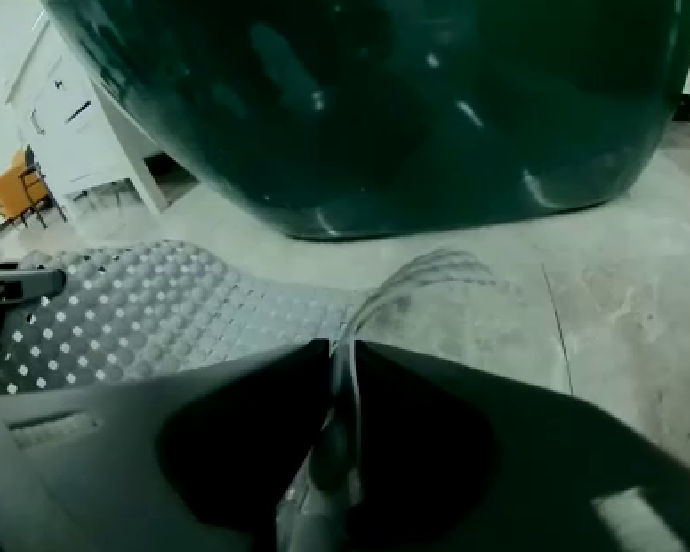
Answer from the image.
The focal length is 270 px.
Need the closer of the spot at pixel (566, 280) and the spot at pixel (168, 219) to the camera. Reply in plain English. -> The spot at pixel (566, 280), I think.
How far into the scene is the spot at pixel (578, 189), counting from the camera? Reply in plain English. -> Somewhere near 0.316 m.
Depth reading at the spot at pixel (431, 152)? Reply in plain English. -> The camera is 0.279 m from the spot at pixel (431, 152).
